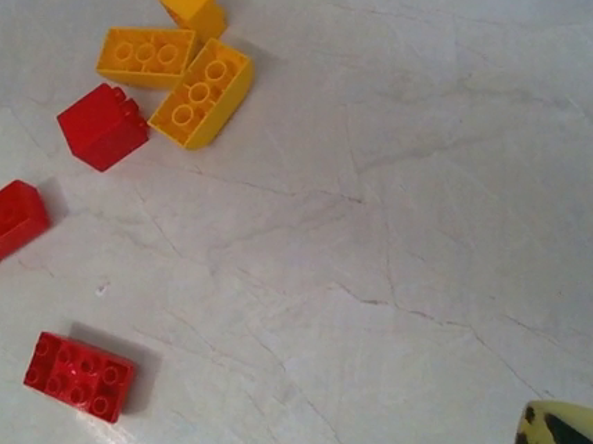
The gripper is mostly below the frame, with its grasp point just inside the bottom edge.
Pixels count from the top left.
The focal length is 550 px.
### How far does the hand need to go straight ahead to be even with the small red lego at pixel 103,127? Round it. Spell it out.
Twenty-four centimetres

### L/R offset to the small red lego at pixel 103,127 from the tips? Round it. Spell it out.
Left by eight centimetres

